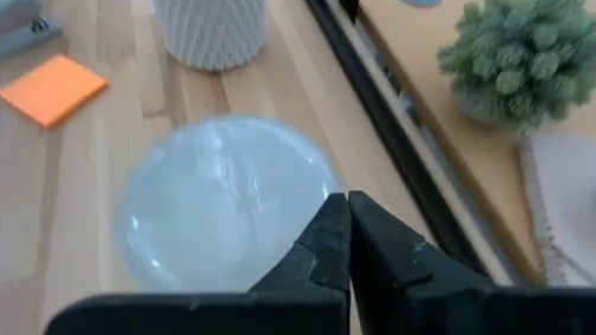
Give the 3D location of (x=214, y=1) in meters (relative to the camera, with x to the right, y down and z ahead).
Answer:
(-0.079, -0.157, 0.360)

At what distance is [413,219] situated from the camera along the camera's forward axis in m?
0.341

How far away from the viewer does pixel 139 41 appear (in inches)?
18.03

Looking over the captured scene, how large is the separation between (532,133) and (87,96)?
46.6 cm

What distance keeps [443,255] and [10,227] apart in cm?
36.4

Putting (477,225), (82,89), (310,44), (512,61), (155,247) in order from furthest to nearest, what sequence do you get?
(310,44) > (82,89) > (477,225) > (512,61) > (155,247)

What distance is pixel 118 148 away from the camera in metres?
0.370

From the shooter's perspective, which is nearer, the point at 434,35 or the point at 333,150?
the point at 333,150

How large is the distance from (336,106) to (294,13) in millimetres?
175

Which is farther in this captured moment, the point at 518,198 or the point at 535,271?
the point at 518,198

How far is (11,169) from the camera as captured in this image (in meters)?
0.351

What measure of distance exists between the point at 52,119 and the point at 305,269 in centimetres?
39.9

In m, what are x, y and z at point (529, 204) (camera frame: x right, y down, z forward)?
(0.222, 0.036, 0.359)

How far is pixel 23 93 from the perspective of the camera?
0.395 metres

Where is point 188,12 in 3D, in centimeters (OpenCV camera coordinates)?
(-10.7, -15.1, 37.0)

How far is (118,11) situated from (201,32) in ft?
0.588

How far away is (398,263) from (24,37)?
521 mm

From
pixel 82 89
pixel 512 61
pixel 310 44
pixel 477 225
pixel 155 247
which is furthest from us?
pixel 310 44

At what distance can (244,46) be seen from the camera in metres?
0.418

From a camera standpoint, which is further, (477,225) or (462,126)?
(462,126)

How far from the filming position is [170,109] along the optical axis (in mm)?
401

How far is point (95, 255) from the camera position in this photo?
1.022 ft

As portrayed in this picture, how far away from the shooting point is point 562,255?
32.1 cm
